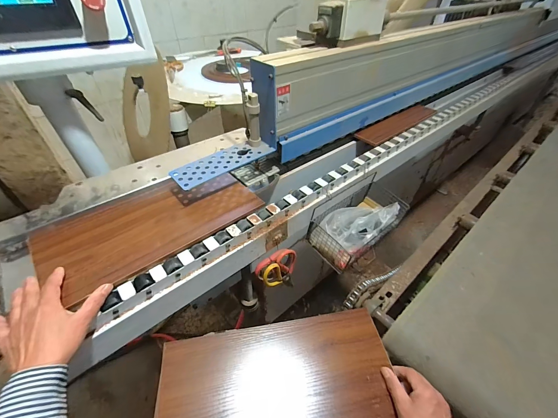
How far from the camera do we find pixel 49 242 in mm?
473

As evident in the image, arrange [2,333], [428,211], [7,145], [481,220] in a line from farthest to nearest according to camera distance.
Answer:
1. [428,211]
2. [7,145]
3. [481,220]
4. [2,333]

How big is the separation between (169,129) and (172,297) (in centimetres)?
73.1

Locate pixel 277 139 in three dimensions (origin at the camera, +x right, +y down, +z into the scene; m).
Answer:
(-0.003, -0.159, 0.597)

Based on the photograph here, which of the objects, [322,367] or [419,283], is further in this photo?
[419,283]

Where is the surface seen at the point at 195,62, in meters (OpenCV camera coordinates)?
(-0.421, -0.738, 1.345)

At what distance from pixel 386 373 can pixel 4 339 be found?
1.813ft

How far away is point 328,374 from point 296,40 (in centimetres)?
81.9

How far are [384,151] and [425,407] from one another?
1.968 feet

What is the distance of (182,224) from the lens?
0.512m

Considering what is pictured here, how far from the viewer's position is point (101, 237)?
48.5 centimetres

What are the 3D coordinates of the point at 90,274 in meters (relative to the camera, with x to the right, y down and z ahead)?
(-0.301, 0.105, 0.428)

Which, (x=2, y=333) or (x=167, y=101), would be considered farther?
(x=167, y=101)

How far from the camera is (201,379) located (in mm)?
415

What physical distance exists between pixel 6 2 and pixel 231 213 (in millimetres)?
485

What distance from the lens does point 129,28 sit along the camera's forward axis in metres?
0.518

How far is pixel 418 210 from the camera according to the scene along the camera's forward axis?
1.947 metres

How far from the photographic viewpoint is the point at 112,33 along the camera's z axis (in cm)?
51.2

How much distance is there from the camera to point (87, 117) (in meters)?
1.778

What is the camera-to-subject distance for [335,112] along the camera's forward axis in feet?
2.381

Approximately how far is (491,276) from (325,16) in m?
0.801

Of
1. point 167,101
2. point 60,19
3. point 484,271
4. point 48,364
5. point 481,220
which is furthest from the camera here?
point 167,101

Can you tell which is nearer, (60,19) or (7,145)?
(60,19)
